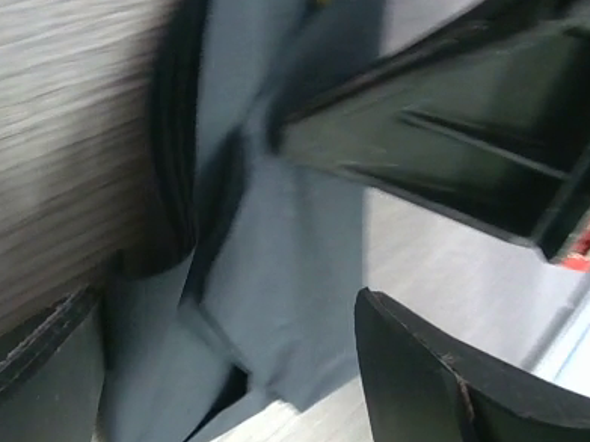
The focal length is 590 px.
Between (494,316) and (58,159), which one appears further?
(494,316)

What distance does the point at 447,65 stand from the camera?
0.160 meters

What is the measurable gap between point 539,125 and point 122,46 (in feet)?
0.376

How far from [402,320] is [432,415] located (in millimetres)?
28

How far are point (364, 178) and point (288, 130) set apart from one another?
0.090 ft

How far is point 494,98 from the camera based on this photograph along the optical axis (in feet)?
0.547

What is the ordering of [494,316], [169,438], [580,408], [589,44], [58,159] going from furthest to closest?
[494,316]
[169,438]
[589,44]
[58,159]
[580,408]

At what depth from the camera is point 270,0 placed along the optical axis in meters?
0.170

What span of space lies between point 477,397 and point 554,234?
0.342 feet

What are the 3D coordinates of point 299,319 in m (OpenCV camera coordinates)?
(0.001, 0.036, 0.217)

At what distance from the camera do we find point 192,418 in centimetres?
18.9

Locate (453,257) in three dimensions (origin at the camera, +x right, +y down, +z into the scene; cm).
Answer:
(8.6, 2.0, 33.4)

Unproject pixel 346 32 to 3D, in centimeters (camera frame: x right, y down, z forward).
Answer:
(1.6, -6.1, 19.4)

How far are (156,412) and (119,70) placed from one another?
0.100 metres

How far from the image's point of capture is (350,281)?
0.232 meters

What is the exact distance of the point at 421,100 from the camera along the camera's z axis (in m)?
0.168

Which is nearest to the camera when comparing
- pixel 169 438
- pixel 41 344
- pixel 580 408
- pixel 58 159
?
pixel 580 408

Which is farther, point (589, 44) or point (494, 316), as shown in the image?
point (494, 316)

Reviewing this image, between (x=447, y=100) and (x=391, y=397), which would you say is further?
(x=447, y=100)

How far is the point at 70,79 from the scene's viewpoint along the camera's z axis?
0.129 meters

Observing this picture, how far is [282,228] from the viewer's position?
198 mm

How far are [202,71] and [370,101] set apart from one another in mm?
47

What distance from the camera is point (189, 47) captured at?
152mm
